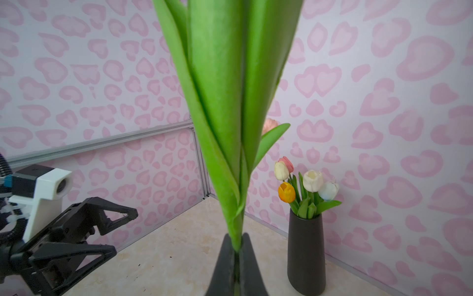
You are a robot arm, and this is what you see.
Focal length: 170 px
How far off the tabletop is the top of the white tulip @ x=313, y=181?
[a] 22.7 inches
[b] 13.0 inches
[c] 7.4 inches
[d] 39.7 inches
b
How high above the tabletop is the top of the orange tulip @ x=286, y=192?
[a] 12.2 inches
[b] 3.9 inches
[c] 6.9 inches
a
